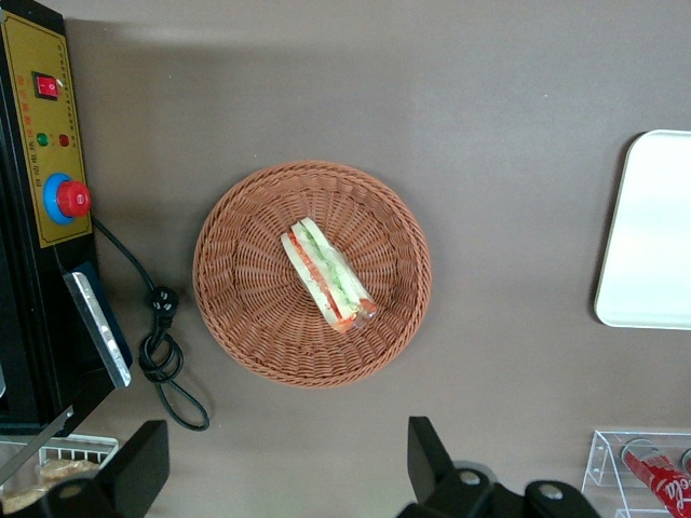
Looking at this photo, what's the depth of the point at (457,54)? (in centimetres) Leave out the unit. 50.5
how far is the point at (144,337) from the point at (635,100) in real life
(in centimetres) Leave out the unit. 71.9
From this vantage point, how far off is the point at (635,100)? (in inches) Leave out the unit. 20.5
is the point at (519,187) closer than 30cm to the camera Nope
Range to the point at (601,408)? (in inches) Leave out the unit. 24.6
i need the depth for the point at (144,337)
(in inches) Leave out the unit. 23.2
